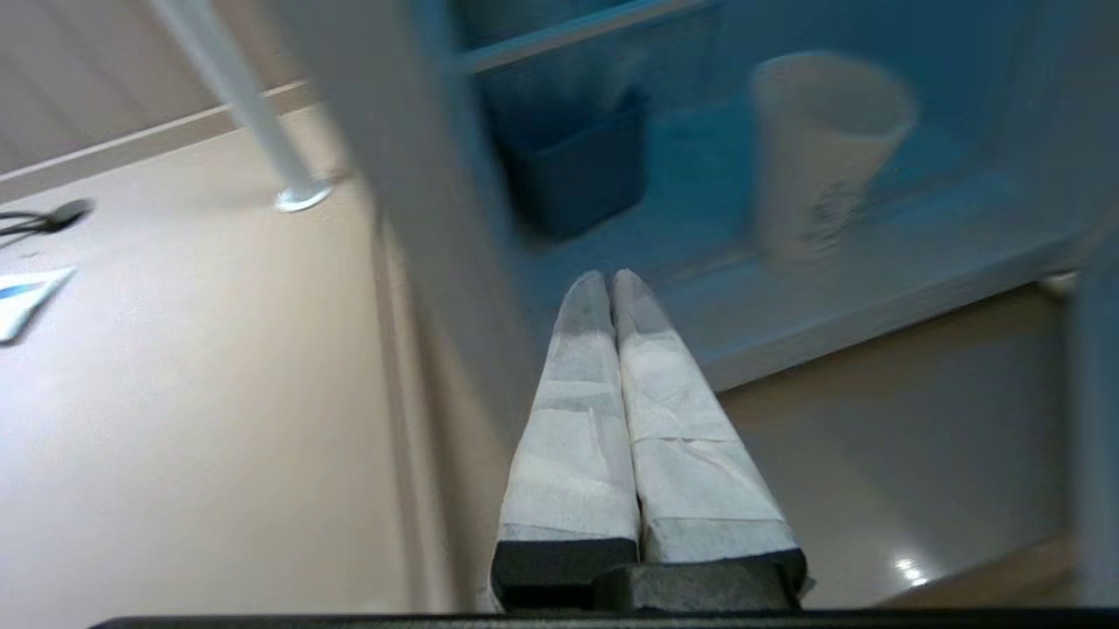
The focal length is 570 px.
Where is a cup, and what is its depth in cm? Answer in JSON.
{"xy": [823, 157], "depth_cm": 27.8}
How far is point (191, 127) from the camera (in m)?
0.70
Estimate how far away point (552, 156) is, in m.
0.34
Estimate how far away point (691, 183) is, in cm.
41.2
